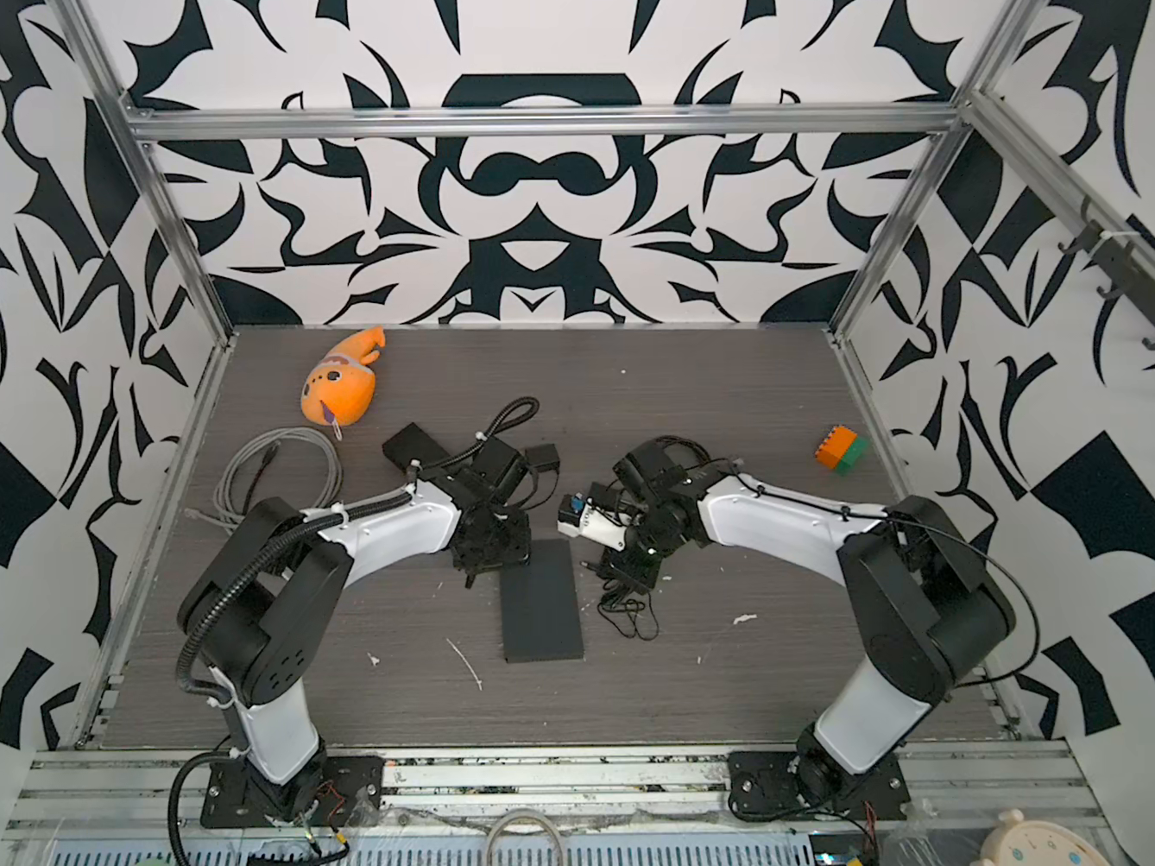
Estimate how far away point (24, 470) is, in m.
0.777
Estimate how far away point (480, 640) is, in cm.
87.0
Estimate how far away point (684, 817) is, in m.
0.738
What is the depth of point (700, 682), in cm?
83.9
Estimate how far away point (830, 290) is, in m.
1.239
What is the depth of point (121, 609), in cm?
94.5
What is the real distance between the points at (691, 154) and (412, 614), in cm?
80.8
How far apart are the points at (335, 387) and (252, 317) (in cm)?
35.5
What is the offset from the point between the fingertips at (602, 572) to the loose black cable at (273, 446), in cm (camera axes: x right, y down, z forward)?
-51.0, -16.6, 13.5
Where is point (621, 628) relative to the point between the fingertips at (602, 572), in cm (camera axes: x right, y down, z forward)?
1.8, 6.1, -4.9
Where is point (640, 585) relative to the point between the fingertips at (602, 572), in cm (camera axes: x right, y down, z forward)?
3.1, -1.2, -10.4
